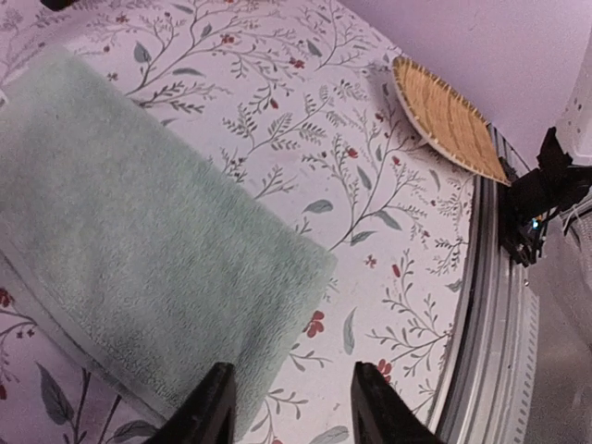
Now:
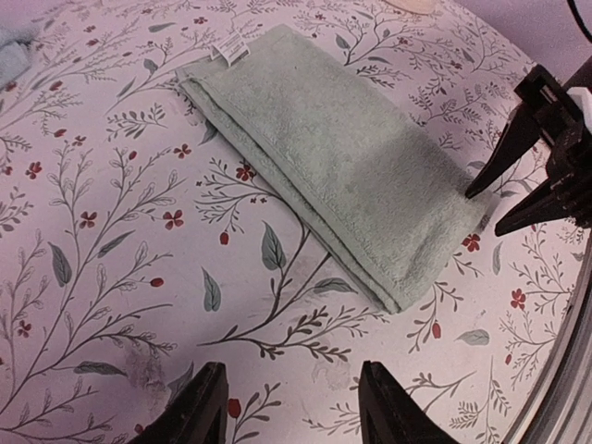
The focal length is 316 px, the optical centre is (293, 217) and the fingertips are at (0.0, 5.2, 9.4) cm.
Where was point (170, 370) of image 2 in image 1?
out of view
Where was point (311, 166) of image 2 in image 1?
[69, 286]
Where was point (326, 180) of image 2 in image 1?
[92, 303]
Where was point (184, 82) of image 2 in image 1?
out of view
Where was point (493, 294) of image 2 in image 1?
[347, 380]
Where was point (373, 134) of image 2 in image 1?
[159, 205]
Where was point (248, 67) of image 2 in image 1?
[0, 126]
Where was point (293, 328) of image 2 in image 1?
out of view
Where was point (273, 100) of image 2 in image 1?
[22, 179]
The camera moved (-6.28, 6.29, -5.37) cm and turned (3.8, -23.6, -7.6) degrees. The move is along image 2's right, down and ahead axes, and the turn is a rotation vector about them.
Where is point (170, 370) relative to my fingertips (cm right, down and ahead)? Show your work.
Match in image 1: out of view, so can't triangulate
Estimated depth: about 15.1 cm
Right of the camera: about -6.7 cm
Down from the camera: about 8.4 cm
From the fingertips = (right, down, depth) - fingertips = (-6.7, 8.4, 15.1) - (0.0, 5.2, 9.4) = (-6.7, 3.2, 5.7) cm
Would closing now pinch that exact spot? no
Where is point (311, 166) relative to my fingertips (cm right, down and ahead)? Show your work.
Match in image 1: (69, 286)
Lens distortion: large, but it has little effect on this depth
Without the rotation = (69, 286) rotated by (-3.8, 23.6, 7.6) degrees = (219, 277)
Shift in y = 277 - 166 = 111 px
Pixels from centre = 277 - 217 = 60 px
Depth = (focal length * move down - pixels from centre * move ahead) / shift = (316 * 6.29 - 60 * (-5.37)) / 111 = (1987.64 - (-322.2)) / 111 = 2309.84 / 111 = 20.8 cm
Right of the camera = (x - centre x) * depth / focal length = (311 - 293) * 20.8 / 316 = 1.2 cm
Down from the camera = (y - centre y) * depth / focal length = (166 - 217) * 20.8 / 316 = -3.4 cm
From the fingertips = (right, down, depth) - fingertips = (1.2, -3.4, 20.8) - (0.0, 5.2, 9.4) = (1.2, -8.6, 11.4) cm
Would closing now pinch that exact spot? no
